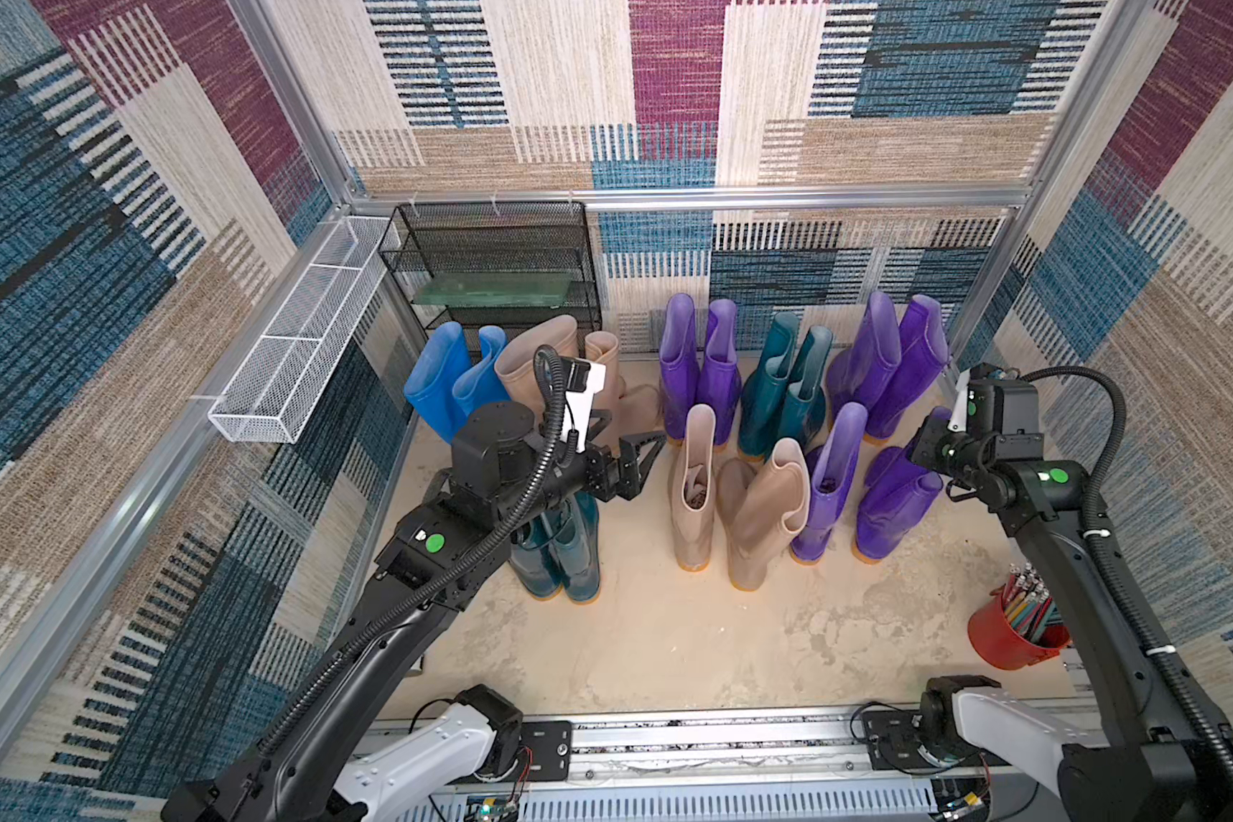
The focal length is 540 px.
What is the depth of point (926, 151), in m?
0.919
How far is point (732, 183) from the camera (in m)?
0.962
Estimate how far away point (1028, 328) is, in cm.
101.3
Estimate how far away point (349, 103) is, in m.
0.839
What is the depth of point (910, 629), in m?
0.854
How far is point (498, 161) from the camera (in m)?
0.915
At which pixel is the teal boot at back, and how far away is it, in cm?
(762, 391), 86.5 cm
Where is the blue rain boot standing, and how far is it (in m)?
(439, 366), 0.842 m
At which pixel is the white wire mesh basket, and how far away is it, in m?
(272, 394), 0.720 m
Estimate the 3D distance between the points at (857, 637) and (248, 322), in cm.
98.8
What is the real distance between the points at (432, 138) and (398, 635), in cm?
79.0
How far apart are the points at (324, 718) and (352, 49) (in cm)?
86.1
